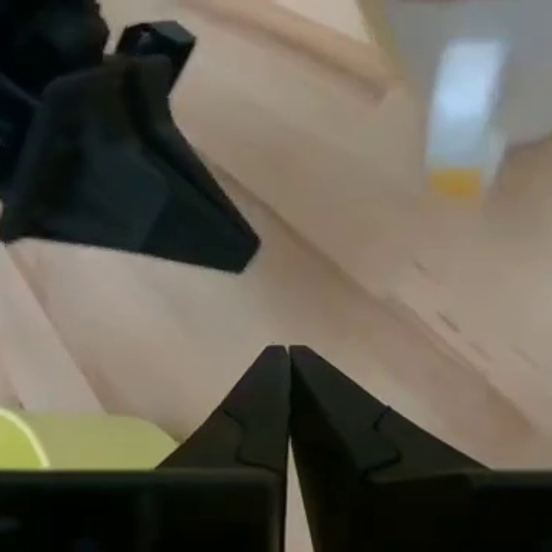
1. to get to the handle at 466,140, which way does the gripper go and how far on each axis
In centimetres, please. Round it.
Move the gripper 5 cm to the right, 4 cm up and 4 cm forward.
2. How far does the camera sit from the mug at 511,62? In centimetres, please. Round it.
13 cm, roughly.
3. Sideways distance, fingertips to the mug at 511,62? In centimetres, please. Round it.
Roughly 6 cm to the right for the mug at 511,62.
4. Along the tool's up/down axis, how far is the mug at 511,62 from the gripper's pointing line? In centimetres, please. Round it.
A correction of 6 cm up.
